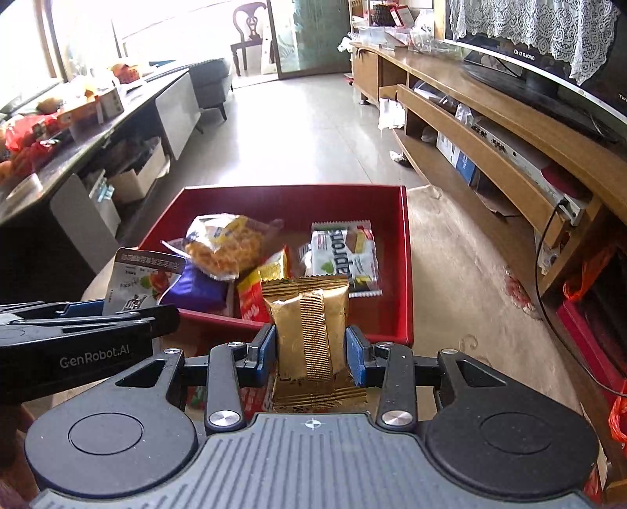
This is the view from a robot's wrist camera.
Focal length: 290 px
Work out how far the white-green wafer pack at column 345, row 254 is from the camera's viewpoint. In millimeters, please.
257 mm.
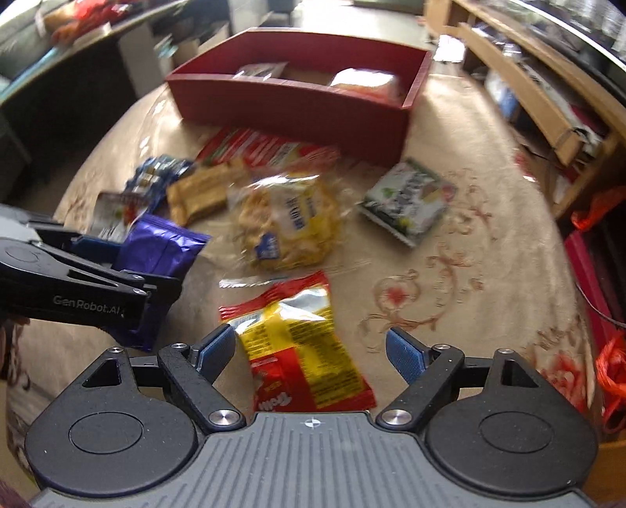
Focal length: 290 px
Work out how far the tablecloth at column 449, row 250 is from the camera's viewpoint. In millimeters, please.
216 mm.
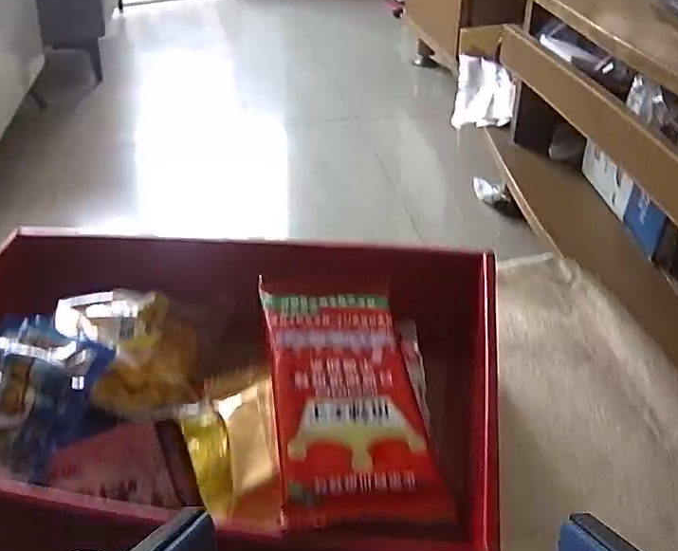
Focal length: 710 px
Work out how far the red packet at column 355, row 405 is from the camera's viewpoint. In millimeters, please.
269 mm.
